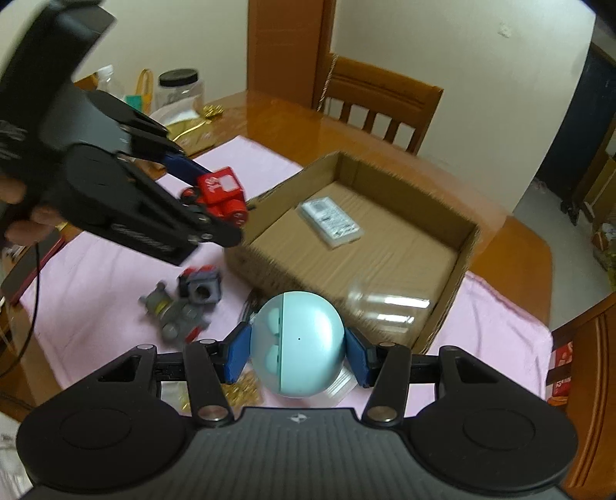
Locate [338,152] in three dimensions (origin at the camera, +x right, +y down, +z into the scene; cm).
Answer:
(6.3, -17.9, 43.5)

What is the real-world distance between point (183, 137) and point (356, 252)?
39.6cm

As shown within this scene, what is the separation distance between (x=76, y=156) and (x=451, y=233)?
1.472 feet

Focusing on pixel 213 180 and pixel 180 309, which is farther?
pixel 180 309

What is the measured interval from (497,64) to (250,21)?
1.52 meters

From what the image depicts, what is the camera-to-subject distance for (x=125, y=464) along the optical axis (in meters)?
0.04

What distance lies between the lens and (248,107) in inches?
27.38

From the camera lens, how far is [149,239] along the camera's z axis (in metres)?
0.12

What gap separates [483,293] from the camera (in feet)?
1.22

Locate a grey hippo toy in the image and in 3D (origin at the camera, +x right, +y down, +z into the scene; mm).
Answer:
(173,313), at (-132, 52, 281)

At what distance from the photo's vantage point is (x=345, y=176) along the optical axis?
18.14 inches

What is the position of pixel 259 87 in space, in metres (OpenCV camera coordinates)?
(-0.261, -1.161, 1.616)

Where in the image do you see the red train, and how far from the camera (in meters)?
[220,192], 0.207 meters

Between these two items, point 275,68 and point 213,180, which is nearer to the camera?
point 213,180

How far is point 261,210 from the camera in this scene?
0.36 metres

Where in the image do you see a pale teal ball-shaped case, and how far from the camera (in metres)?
[298, 344], 0.126 metres

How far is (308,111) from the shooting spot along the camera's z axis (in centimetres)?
69.8

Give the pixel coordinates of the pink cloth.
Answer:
(96, 277)

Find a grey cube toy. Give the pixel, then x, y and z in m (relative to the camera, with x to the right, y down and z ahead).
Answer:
(202, 290), at (-0.108, 0.029, 0.309)

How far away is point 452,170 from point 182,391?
227.3 cm

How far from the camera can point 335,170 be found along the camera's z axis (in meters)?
0.46

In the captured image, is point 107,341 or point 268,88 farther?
point 268,88
